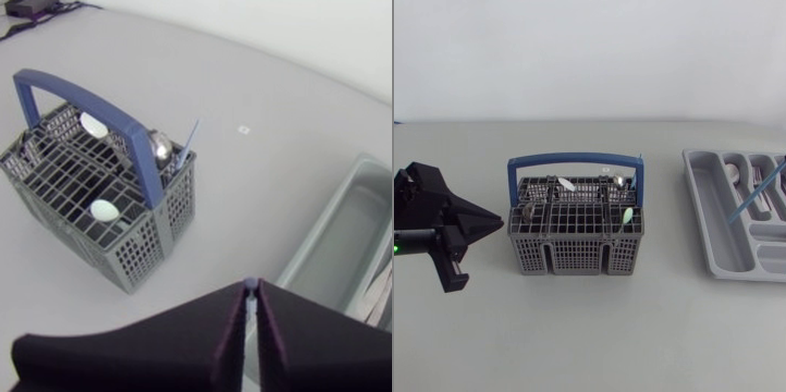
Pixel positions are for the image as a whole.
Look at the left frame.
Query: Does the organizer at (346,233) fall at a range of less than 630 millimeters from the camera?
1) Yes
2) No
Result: 1
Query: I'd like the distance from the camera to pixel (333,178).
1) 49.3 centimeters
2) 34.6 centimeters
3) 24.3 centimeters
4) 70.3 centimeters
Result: 1
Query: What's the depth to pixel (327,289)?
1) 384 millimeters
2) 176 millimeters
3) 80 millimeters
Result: 1
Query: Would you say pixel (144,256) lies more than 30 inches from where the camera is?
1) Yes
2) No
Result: 2
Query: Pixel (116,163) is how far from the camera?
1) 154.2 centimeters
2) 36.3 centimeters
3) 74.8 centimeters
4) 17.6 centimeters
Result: 2
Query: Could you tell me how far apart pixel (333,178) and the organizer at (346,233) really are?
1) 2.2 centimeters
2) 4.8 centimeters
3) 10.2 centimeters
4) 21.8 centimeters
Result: 3
